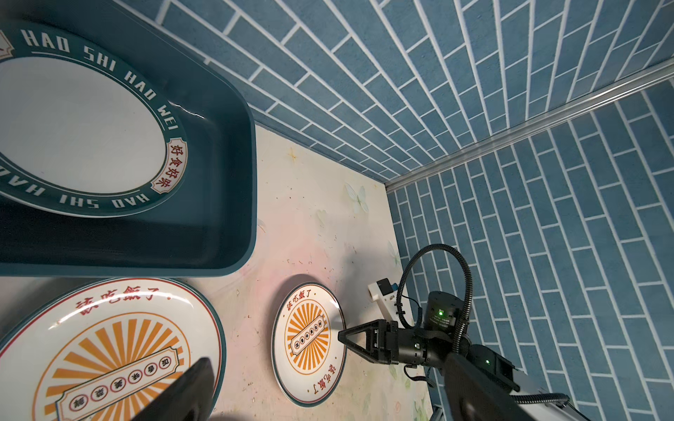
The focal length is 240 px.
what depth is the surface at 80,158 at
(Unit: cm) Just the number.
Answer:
22.2
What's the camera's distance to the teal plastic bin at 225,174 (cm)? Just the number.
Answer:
34.7
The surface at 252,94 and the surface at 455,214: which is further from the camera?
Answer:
surface at 455,214
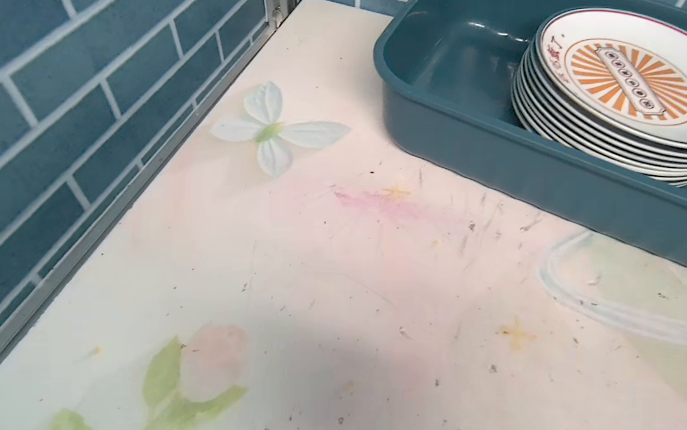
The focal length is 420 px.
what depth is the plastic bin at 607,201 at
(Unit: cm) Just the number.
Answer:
27.6
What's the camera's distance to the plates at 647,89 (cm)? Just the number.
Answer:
33.3
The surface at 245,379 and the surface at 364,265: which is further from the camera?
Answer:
surface at 364,265
